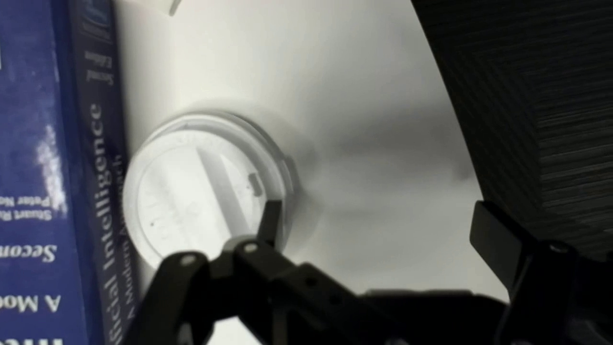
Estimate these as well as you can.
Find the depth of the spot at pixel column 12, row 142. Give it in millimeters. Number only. 140
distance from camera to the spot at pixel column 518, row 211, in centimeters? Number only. 99.0
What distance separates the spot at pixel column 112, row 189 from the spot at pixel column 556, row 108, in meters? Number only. 1.098
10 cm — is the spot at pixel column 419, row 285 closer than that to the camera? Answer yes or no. No.
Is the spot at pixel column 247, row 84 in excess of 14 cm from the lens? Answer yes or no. Yes.
